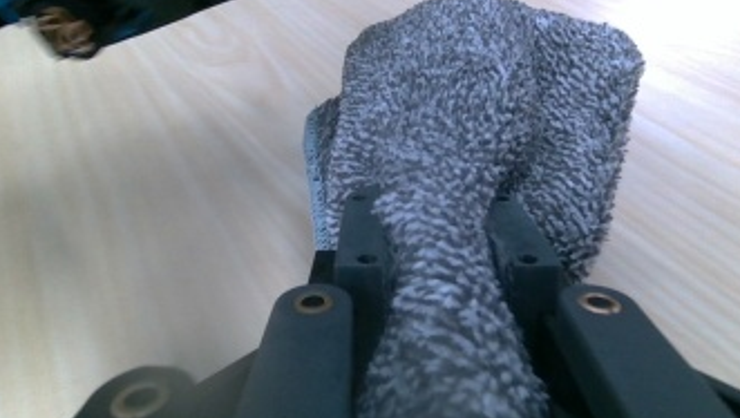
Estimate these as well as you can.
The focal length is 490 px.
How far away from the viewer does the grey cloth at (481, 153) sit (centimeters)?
9.1 cm
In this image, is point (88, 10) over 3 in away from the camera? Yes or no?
Yes
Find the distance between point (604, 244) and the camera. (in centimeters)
17.8 cm
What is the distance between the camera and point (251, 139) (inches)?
10.2 in
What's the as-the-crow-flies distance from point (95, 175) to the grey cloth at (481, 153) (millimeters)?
245 mm
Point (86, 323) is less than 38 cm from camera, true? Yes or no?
Yes
